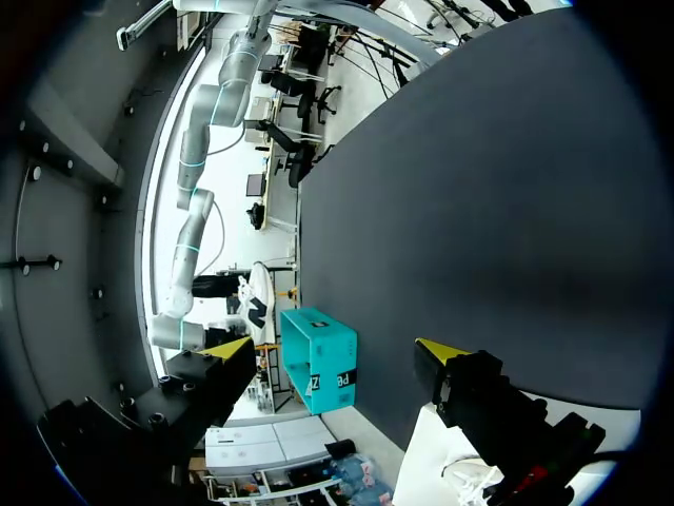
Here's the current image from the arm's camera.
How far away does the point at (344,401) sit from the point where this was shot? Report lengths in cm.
63.9
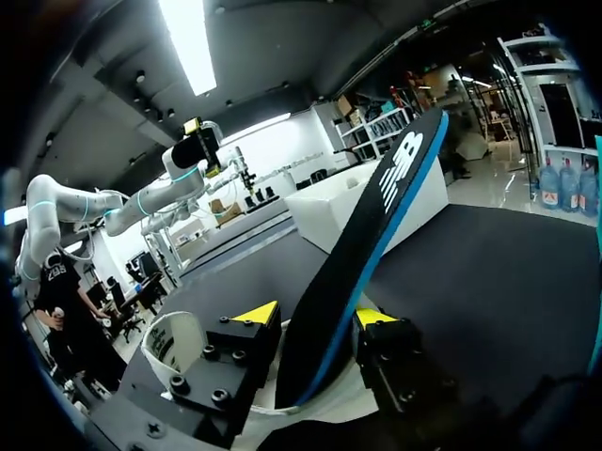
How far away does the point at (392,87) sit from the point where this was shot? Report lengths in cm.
228.8
